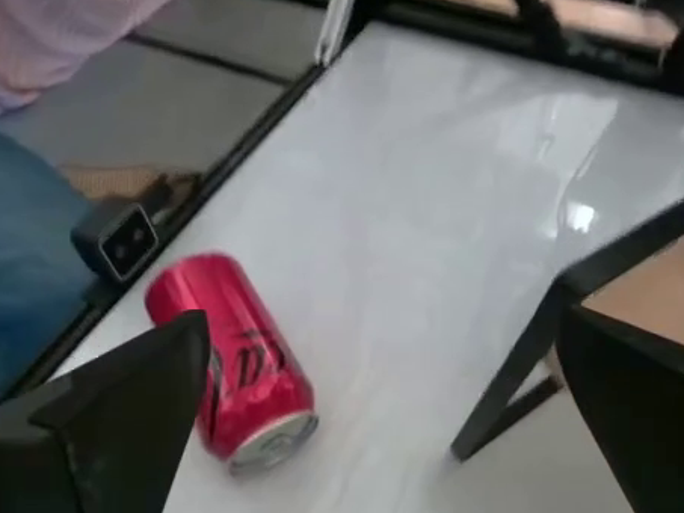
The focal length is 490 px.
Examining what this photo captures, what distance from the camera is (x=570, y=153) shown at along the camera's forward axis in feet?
1.582

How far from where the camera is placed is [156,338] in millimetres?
86

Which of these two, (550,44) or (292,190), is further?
(550,44)

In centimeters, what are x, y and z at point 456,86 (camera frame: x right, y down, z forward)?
(13.1, -19.4, 55.6)

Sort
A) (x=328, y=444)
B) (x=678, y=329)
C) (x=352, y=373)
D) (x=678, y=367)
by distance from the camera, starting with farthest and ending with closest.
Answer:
(x=352, y=373)
(x=328, y=444)
(x=678, y=329)
(x=678, y=367)

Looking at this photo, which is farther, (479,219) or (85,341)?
(479,219)

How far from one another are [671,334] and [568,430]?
0.501 feet

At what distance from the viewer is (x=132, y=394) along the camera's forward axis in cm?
7.1

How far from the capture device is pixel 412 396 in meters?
0.319

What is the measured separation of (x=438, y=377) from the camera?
32.7cm

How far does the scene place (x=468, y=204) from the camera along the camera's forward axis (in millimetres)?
434

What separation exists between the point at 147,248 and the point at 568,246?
339 millimetres

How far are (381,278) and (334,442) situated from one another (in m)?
0.131

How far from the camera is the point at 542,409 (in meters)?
0.314

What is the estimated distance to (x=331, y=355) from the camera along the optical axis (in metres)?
0.338

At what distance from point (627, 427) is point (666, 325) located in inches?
4.60

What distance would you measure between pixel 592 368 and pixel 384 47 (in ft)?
1.941

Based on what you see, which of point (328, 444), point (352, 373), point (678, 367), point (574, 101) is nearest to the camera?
point (678, 367)

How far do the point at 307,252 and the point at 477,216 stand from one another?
0.501ft

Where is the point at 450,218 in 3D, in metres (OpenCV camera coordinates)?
(0.094, -0.033, 0.422)

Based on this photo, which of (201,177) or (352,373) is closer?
(352,373)

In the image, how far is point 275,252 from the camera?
0.395m

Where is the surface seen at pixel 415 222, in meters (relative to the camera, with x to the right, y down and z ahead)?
(0.063, -0.029, 0.418)
